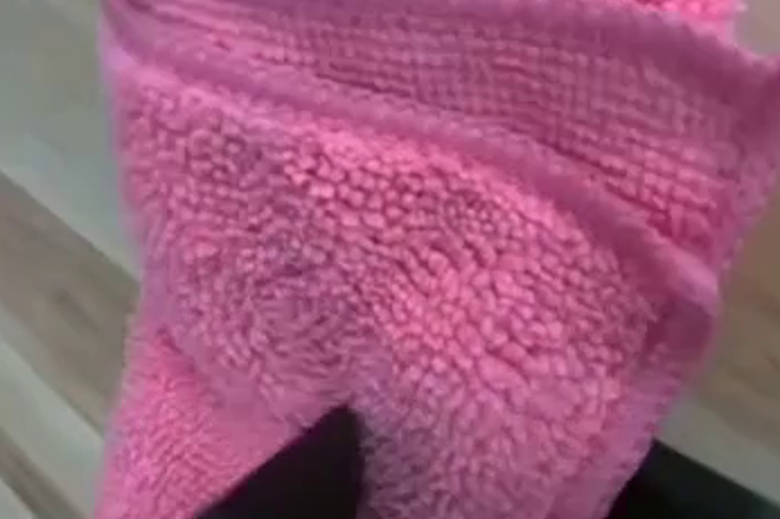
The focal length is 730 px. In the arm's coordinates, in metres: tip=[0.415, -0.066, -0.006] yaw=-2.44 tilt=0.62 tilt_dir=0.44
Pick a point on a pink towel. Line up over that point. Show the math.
Pink towel: pixel (461, 129)
Spot straight below the gripper: (477, 436)
Gap right in the picture ~ 0.005 m, ignoring height (the point only appears left of the landing spot because of the viewpoint)
Gap up in the picture ~ 0.044 m
Picture right, in the arm's axes = (cos(yaw), sin(yaw)) = (cos(-2.44), sin(-2.44)) = (-0.764, -0.645)
Picture up, in the arm's axes = (-sin(yaw), cos(yaw)) = (0.645, -0.764)
Move = gap right * picture right + gap up * picture up = 0.005 * (-0.764, -0.645) + 0.044 * (0.645, -0.764) = (0.025, -0.037) m
Target = tip + move = (0.415, -0.066) + (0.025, -0.037) = (0.440, -0.103) m
Distance to move = sqrt(0.025**2 + (-0.037)**2) = 0.045 m
Lined up already (within 0.02 m)? 0.045 >= 0.02, so no
